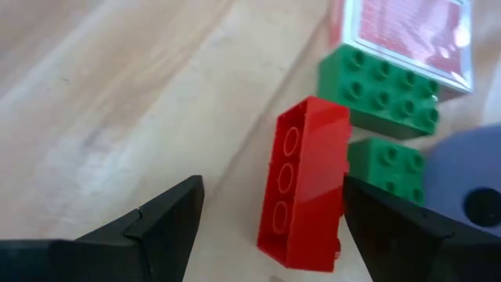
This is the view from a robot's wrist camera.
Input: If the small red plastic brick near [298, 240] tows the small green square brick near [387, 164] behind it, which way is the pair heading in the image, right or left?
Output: left
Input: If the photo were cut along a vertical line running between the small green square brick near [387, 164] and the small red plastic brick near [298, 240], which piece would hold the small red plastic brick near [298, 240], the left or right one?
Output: left
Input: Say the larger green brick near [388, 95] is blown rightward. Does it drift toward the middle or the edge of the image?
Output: the edge
